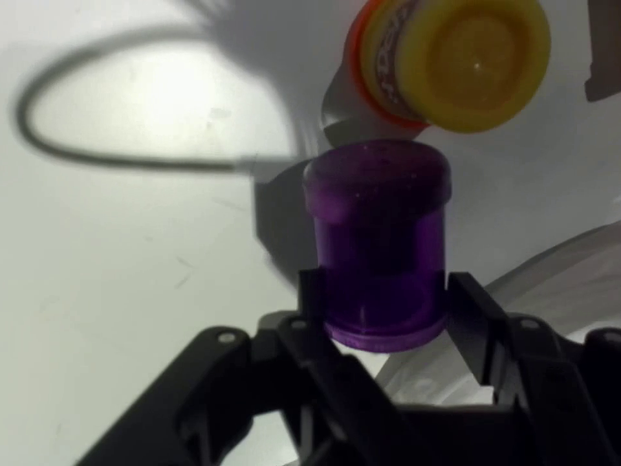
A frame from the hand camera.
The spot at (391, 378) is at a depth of 22.9 centimeters.
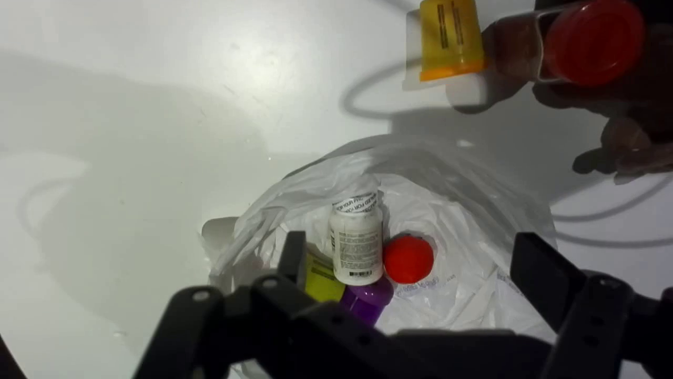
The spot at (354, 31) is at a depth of 30.7 centimeters.
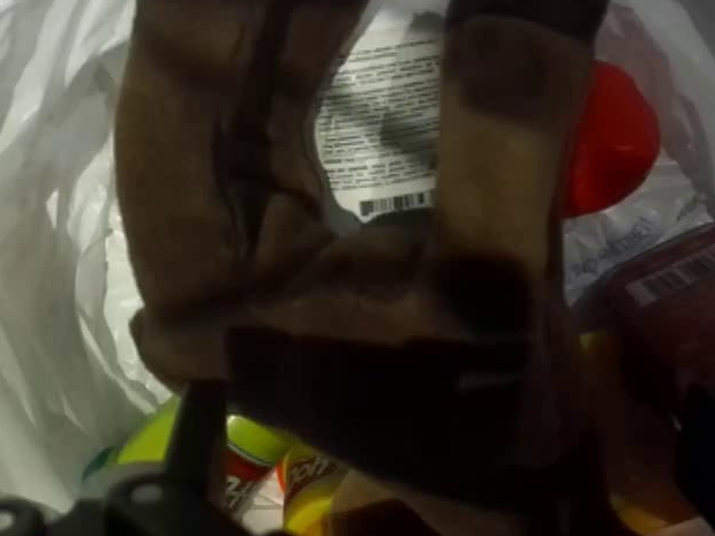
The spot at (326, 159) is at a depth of 20.5 centimeters.
